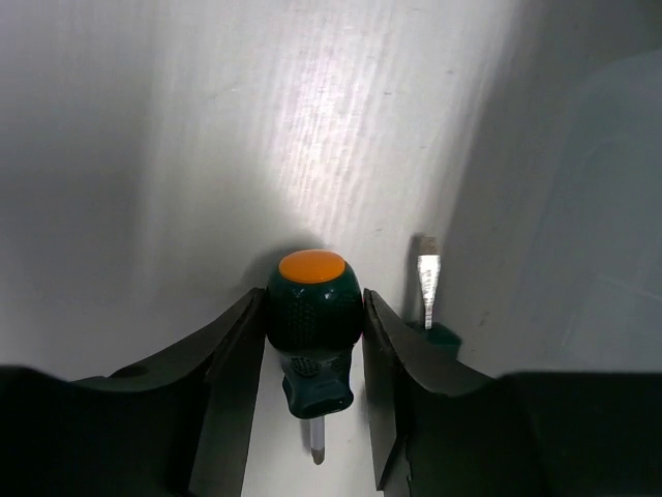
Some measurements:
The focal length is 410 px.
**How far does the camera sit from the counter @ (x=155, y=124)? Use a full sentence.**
The range from the camera to the counter @ (x=155, y=124) is 13 centimetres.

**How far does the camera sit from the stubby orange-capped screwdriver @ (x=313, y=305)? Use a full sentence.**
The range from the camera to the stubby orange-capped screwdriver @ (x=313, y=305) is 13 centimetres.

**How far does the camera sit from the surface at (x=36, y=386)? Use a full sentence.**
The range from the camera to the surface at (x=36, y=386) is 4 centimetres.

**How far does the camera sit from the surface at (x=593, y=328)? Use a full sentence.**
The range from the camera to the surface at (x=593, y=328) is 21 centimetres.

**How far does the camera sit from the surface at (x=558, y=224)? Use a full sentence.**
The range from the camera to the surface at (x=558, y=224) is 18 centimetres.

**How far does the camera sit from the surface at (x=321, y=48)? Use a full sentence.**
The range from the camera to the surface at (x=321, y=48) is 14 centimetres.

